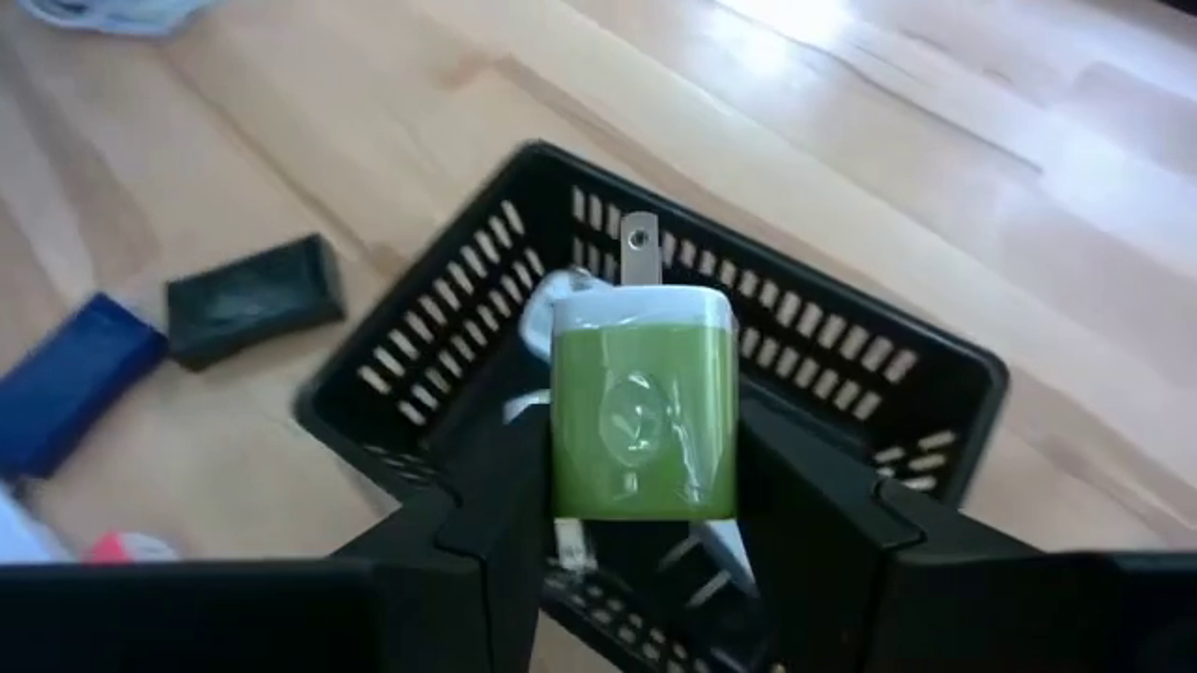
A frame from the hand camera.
Longest side of the black block — how long in millimetres? Format: JSON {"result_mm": 63}
Hey, which is nearer the camera, the black block or the black basket? Format: JSON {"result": "black basket"}
